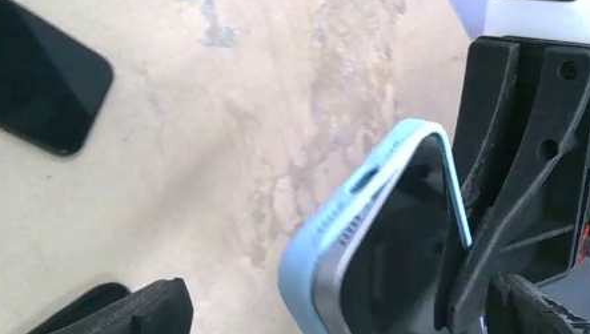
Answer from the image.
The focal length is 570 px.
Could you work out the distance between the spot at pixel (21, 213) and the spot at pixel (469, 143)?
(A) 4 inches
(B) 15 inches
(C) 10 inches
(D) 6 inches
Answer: C
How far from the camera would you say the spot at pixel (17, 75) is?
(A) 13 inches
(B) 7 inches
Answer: A
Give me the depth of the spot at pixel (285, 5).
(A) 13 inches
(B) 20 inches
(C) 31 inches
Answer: B
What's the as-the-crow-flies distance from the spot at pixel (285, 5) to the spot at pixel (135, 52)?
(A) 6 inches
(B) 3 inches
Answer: A
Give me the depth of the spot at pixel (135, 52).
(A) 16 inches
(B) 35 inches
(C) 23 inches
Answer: A
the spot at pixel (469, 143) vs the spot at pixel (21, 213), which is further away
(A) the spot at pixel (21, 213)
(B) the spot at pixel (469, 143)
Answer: A
